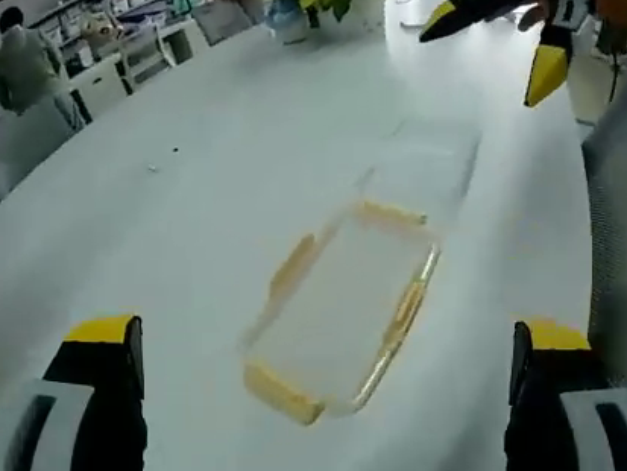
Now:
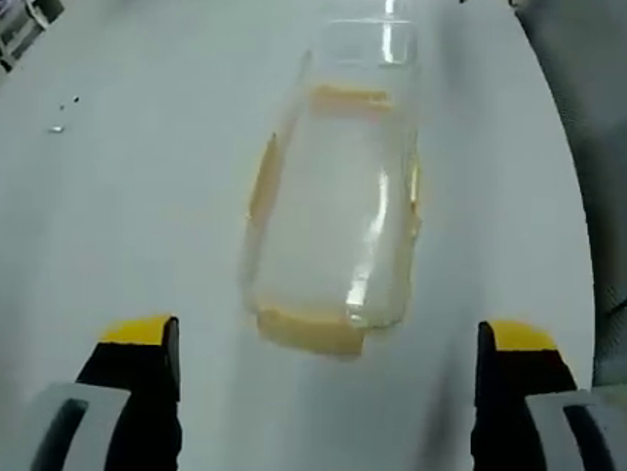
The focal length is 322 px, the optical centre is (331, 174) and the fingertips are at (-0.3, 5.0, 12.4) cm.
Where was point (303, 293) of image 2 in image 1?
[285, 365]
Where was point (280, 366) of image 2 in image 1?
[254, 414]
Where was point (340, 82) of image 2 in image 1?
[386, 203]
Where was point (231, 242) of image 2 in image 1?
[250, 308]
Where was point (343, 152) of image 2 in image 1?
[366, 262]
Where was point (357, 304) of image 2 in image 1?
[325, 387]
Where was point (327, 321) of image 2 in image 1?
[296, 391]
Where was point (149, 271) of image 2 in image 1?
[181, 306]
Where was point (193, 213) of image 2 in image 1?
[231, 275]
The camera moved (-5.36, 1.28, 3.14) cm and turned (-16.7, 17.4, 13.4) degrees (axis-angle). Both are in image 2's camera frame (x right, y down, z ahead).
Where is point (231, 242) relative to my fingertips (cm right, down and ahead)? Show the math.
Match in image 1: (250, 308)
Lens distortion: significant, but it mostly cancels in the depth
With the camera's turn undone = (250, 308) rotated by (16.7, -17.4, -13.4) degrees = (172, 243)
Disparity in x = 172 - 231 = -59 px
Pixels from centre = 172 - 331 = -159 px
Depth = (focal length · move right - pixels from centre · move ahead) / disparity = (322 · (-5.36) - (-159) · 3.14) / (-59) = (-1725.92 - (-499.26)) / (-59) = -1226.66 / (-59) = 20.8 cm
Right of the camera ≈ -6.8 cm
Down from the camera ≈ 4.6 cm
From the fingertips = (right, down, depth) - fingertips = (-6.8, 4.6, 20.8) - (-0.3, 5.0, 12.4) = (-6.5, -0.4, 8.4) cm
If I closed now, would that point be between the fingertips? no
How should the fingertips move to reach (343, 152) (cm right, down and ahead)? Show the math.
Match in image 1: (366, 262)
Lens distortion: small
With the camera's turn undone = (366, 262) rotated by (16.7, -17.4, -13.4) degrees = (276, 168)
Disparity in x = 276 - 343 = -67 px
Pixels from centre = 276 - 331 = -55 px
Depth = (focal length · move right - pixels from centre · move ahead) / disparity = (322 · (-5.36) - (-55) · 3.14) / (-67) = (-1725.92 - (-172.7)) / (-67) = -1553.22 / (-67) = 23.2 cm
Right of the camera = (x - centre x) · depth / focal length = (343 - 331) · 23.2 / 322 = 0.9 cm
Down from the camera = (y - centre y) · depth / focal length = (152 - 174) · 23.2 / 322 = -1.6 cm
From the fingertips = (right, down, depth) - fingertips = (0.9, -1.6, 23.2) - (-0.3, 5.0, 12.4) = (1.2, -6.6, 10.8) cm
If I closed now, would that point be between the fingertips? no
